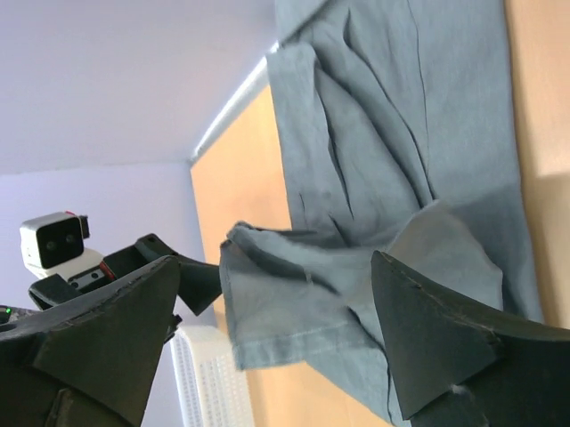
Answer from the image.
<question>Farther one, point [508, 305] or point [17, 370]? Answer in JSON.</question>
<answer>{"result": "point [508, 305]"}</answer>
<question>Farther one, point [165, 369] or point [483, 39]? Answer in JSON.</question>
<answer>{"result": "point [165, 369]"}</answer>
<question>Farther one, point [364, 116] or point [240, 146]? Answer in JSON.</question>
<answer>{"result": "point [240, 146]"}</answer>
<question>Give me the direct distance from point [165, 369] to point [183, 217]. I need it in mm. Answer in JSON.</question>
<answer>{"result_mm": 370}</answer>
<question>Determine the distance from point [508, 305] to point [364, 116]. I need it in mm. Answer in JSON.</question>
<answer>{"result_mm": 168}</answer>
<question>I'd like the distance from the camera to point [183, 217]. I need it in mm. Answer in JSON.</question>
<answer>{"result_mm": 888}</answer>
